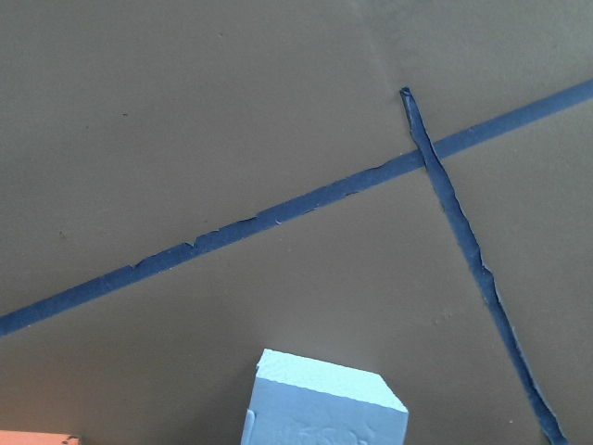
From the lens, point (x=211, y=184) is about 22.8 centimeters away.
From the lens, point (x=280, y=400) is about 15.9 centimeters away.
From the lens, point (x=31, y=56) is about 23.5 centimeters away.
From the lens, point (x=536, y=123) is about 23.1 centimeters away.
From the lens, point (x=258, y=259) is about 22.4 centimeters away.
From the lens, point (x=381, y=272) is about 22.3 centimeters away.
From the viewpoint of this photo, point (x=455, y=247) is 22.5 centimeters away.
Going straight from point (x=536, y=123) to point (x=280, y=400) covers 19.4 centimeters.
